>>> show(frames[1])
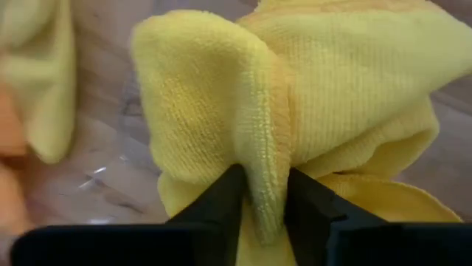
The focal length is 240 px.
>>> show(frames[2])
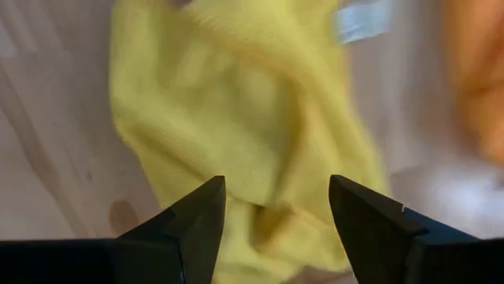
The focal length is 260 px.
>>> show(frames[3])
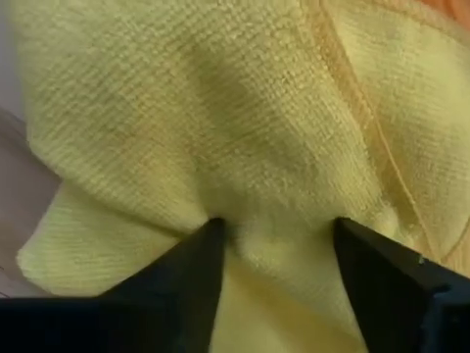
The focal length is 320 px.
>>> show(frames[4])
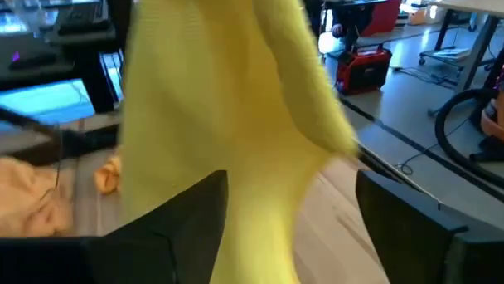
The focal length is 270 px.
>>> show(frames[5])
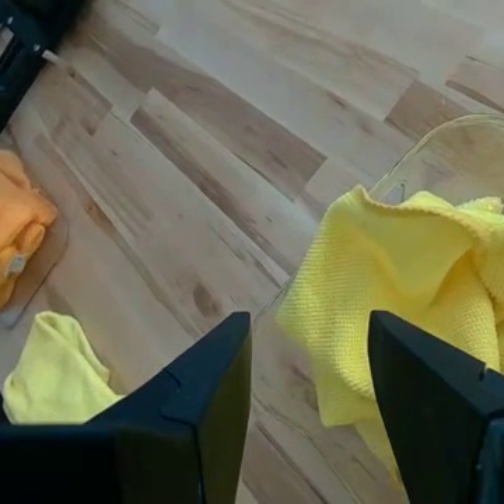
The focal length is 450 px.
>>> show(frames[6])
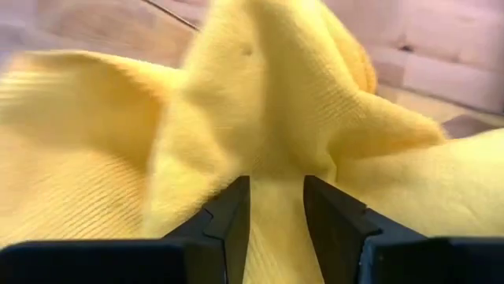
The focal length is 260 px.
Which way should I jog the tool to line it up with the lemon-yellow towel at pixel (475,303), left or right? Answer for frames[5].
right

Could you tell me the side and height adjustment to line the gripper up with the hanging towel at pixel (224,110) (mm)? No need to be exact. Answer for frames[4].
left by 33 mm and up by 21 mm

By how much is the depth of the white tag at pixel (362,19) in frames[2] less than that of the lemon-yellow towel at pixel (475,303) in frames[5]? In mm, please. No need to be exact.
28 mm

